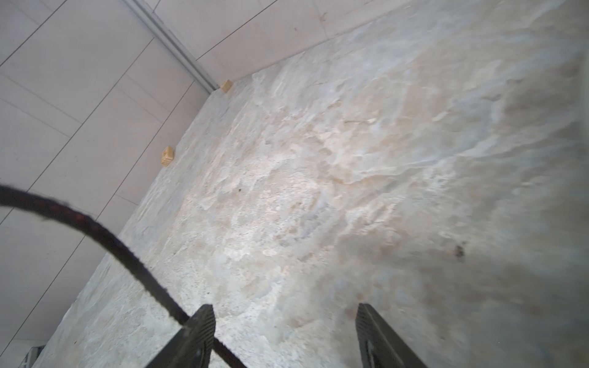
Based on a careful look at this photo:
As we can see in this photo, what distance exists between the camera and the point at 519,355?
0.09 meters

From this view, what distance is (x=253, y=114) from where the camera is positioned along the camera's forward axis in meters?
0.36

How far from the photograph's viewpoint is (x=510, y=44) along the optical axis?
156 millimetres

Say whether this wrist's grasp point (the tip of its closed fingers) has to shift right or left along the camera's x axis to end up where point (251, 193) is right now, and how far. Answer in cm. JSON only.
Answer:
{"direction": "left", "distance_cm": 4.0}

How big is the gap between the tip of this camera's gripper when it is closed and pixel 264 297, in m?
0.09

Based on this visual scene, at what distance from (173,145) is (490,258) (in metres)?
0.68

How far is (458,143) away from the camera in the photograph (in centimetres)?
14.5

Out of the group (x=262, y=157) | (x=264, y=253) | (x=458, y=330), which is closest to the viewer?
(x=458, y=330)

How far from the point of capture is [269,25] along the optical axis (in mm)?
400

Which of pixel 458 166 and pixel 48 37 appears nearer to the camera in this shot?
pixel 458 166

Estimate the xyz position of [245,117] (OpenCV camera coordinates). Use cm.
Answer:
(-7.1, -13.8, 37.9)

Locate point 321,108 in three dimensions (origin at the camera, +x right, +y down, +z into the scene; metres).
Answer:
(0.046, -0.104, 0.257)

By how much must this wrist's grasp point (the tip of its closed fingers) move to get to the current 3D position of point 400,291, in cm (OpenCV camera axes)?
(7.2, 0.2, 3.0)

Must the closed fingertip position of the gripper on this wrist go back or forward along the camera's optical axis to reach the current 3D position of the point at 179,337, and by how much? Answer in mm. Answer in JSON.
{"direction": "back", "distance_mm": 23}

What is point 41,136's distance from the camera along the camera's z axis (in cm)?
43.0

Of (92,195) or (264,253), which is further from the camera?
(92,195)

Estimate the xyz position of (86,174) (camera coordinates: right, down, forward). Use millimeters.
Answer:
(-460, -54, 483)

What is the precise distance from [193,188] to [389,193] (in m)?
0.32

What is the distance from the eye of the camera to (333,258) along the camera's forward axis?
158 mm

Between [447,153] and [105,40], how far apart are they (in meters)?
0.69

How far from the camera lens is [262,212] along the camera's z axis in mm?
230

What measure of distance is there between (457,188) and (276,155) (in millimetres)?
185

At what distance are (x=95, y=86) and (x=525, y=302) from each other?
725 mm

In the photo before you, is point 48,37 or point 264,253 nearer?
point 264,253

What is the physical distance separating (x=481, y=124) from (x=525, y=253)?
8.4 centimetres

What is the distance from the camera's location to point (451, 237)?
123mm

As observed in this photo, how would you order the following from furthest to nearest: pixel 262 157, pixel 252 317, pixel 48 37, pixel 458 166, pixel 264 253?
pixel 48 37 → pixel 262 157 → pixel 264 253 → pixel 252 317 → pixel 458 166
